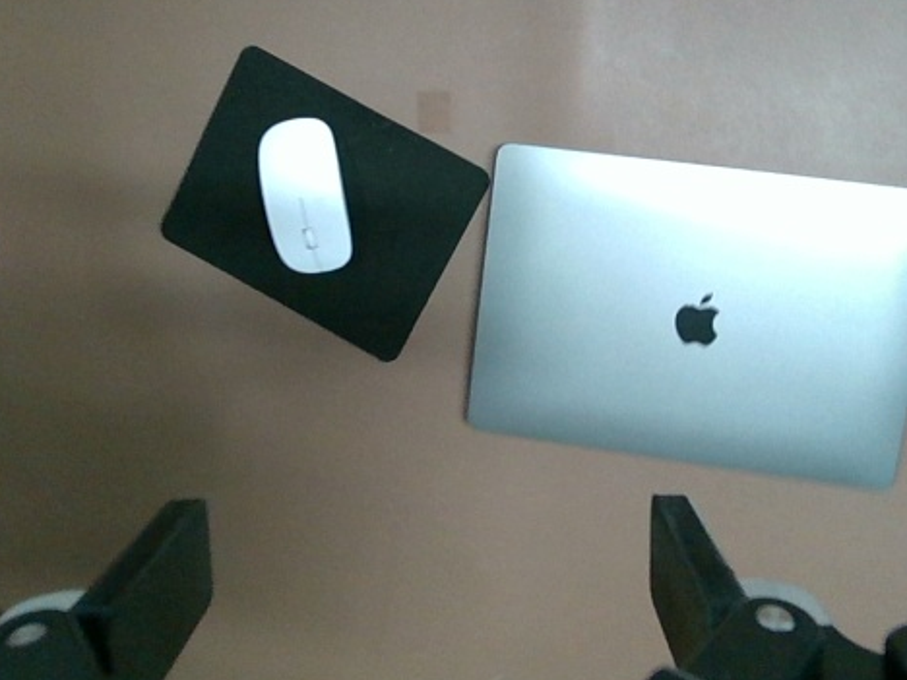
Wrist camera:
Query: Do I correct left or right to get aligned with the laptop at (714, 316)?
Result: Right, that's it.
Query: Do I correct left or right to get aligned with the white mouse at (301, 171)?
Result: Left, that's it.
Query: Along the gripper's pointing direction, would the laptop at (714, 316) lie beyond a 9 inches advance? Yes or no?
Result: Yes.
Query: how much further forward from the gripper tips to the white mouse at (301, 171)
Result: The white mouse at (301, 171): 14.8 inches.
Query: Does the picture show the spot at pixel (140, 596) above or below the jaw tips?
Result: The spot at pixel (140, 596) appears below the jaw tips in the picture.
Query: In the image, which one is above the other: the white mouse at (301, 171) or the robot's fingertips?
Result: The white mouse at (301, 171) appears above the robot's fingertips in the image.
